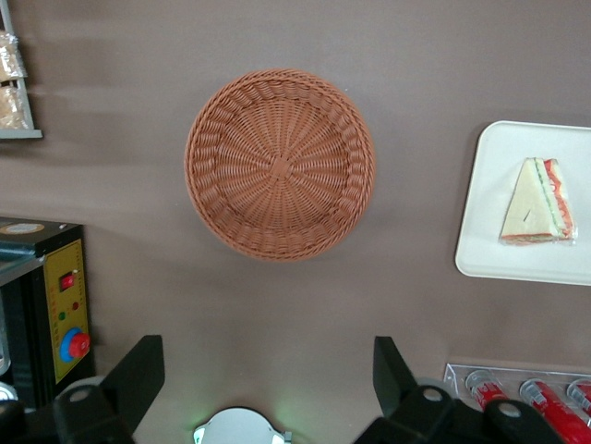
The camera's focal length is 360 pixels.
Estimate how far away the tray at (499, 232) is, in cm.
62.3
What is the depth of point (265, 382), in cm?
71.5
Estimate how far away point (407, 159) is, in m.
0.593
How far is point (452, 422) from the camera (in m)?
0.097
